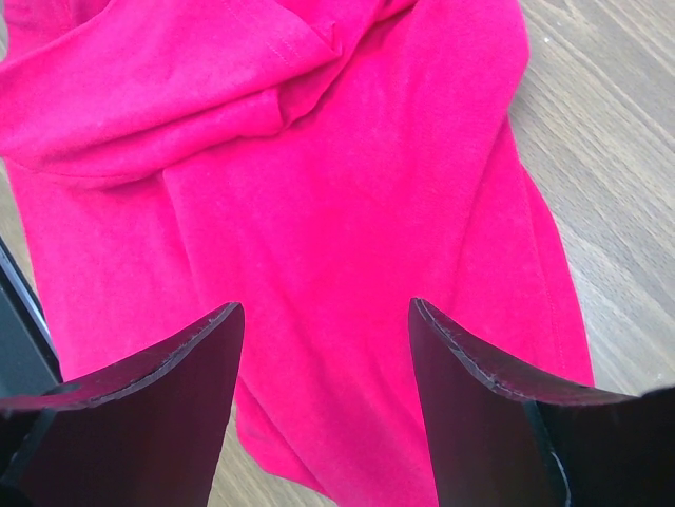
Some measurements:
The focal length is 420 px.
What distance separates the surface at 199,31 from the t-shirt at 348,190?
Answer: ~0.128m
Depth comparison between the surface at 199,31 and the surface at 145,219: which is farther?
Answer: the surface at 145,219
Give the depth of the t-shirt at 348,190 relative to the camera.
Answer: ~0.254m
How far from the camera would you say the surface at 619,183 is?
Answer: ~0.227m
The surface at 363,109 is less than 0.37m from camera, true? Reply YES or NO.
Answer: YES
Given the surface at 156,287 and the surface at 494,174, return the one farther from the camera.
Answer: the surface at 156,287
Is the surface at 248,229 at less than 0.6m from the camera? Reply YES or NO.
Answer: YES
